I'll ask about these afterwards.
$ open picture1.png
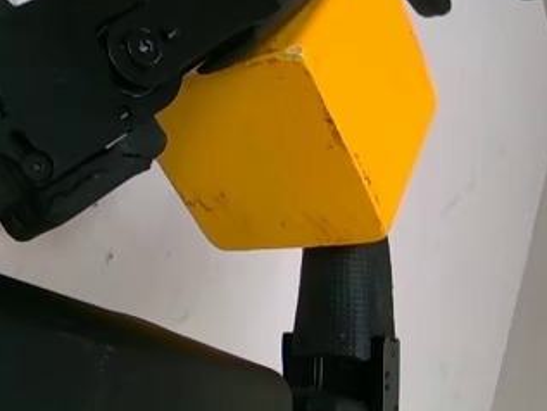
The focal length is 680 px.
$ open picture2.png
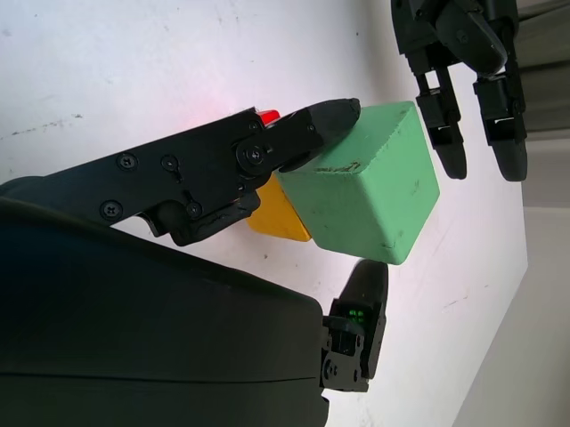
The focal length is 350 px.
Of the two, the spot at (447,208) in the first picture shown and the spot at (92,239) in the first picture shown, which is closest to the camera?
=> The spot at (92,239) in the first picture shown
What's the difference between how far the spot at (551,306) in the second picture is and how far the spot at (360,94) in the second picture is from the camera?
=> 19.6 inches
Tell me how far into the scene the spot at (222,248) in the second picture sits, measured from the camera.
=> 10.2 inches
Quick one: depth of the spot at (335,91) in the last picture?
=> 12.9 inches
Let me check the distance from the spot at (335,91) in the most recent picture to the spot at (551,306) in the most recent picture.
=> 34.0 inches
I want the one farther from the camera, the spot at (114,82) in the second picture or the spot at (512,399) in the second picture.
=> The spot at (512,399) in the second picture
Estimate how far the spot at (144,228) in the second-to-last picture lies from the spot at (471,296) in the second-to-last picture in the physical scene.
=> 17.6 inches
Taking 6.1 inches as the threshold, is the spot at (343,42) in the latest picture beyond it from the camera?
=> Yes
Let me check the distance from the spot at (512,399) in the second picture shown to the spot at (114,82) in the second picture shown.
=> 34.4 inches
